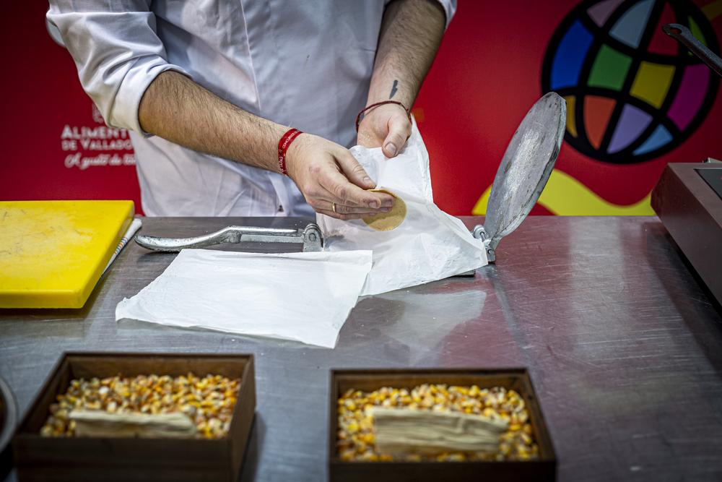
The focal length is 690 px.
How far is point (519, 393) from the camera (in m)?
0.583
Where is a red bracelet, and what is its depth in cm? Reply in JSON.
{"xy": [380, 104], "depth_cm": 91.3}
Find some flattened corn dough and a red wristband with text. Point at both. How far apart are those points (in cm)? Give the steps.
Flattened corn dough: pixel (387, 217), depth ≈ 81.1 cm
Red wristband with text: pixel (284, 147), depth ≈ 85.8 cm
Difference across the image ≈ 15.3 cm
Depth difference = 85.8 - 81.1 = 4.7 cm
Distance = sqrt(difference across the image^2 + depth difference^2) = sqrt(15.3^2 + 4.7^2) = 16.0 cm
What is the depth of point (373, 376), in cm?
58.0
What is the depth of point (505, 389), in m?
0.589
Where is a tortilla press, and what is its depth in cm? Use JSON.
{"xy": [502, 199], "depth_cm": 81.3}
